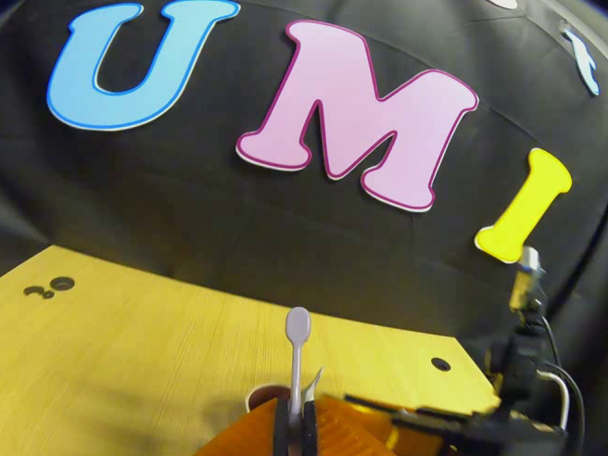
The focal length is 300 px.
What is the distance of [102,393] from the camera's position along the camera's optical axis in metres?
0.26

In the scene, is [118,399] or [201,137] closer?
[118,399]

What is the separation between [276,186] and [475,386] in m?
0.64

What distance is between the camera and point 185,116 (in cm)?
42.8

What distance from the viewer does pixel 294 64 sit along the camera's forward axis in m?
0.41

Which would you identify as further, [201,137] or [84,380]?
[201,137]

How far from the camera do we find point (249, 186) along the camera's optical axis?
499 mm

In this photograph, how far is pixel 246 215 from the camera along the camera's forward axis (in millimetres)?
523

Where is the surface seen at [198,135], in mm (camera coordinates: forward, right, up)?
(448, -169, 178)

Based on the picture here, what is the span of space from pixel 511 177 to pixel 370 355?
1.727ft

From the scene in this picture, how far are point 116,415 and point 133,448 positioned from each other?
0.185ft

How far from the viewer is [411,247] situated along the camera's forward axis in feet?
1.88

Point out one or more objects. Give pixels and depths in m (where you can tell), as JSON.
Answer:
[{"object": "cup", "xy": [261, 394]}, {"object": "table", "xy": [77, 369], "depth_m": 0.280}, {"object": "white toothbrush", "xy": [297, 350]}]

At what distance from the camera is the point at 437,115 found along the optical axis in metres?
0.45

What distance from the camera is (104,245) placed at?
0.53 meters

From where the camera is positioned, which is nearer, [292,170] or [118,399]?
[118,399]

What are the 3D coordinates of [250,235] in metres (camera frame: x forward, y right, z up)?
(0.543, -0.098, -0.015)

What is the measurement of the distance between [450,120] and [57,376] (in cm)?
77.5
